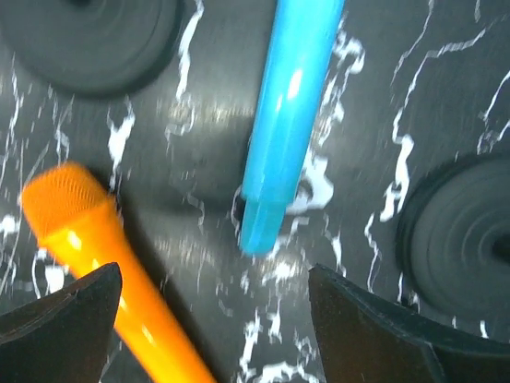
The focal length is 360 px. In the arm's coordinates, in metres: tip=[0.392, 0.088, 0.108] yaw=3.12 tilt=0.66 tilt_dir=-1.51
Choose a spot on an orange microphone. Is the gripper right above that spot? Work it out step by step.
Orange microphone: at (71, 216)
Going straight down, the gripper lands at: (222, 226)
Error right in the image ~ -0.079 m
Error up in the image ~ 0.013 m
Image right, in the arm's axes = (cos(yaw), sin(yaw)) = (cos(3.12), sin(3.12)) = (-1.000, 0.022)
Image up, in the arm's axes = (-sin(yaw), cos(yaw)) = (-0.022, -1.000)
Move = error right * image right + error up * image up = -0.079 * (-1.000, 0.022) + 0.013 * (-0.022, -1.000) = (0.079, -0.015) m
Target = tip + move = (0.392, 0.088) + (0.079, -0.015) = (0.471, 0.073) m
Distance to move = sqrt(0.079**2 + (-0.015)**2) = 0.080 m
Lined up (within 0.02 m)? 0.080 >= 0.02, so no
